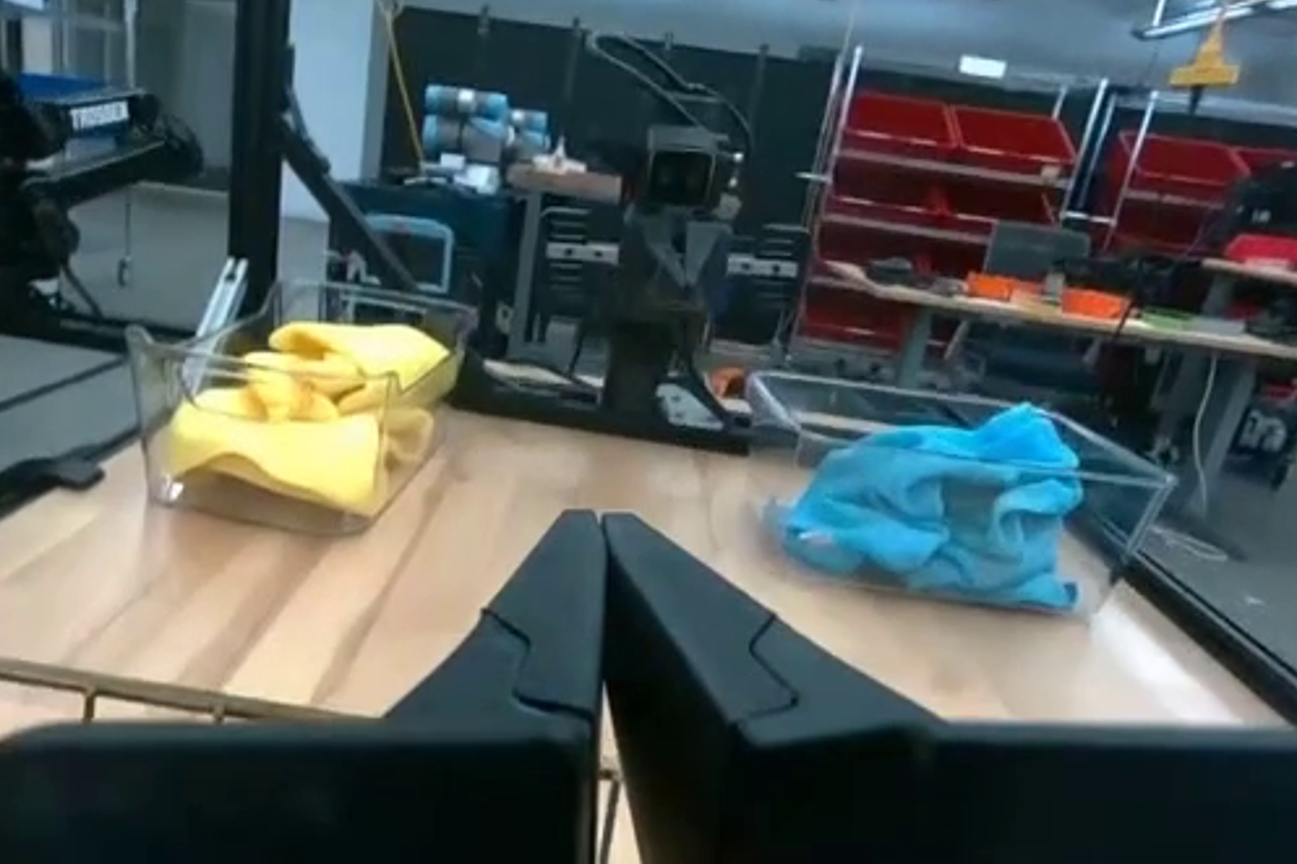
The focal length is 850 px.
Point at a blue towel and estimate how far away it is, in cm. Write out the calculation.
Position in the image: (932, 507)
Edge pixels: (926, 590), (944, 429)
Apparent span = √((944 - 926)² + (590 - 429)²) = 162 px
Real span ≈ 10.9 cm
Depth = focal length × real span / apparent span = 850 × 10.9 / 162 = 57.2 cm
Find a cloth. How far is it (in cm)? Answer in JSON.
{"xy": [306, 432], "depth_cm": 52.0}
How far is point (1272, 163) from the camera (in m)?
3.669
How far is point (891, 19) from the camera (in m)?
3.922
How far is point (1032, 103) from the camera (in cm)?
379.5
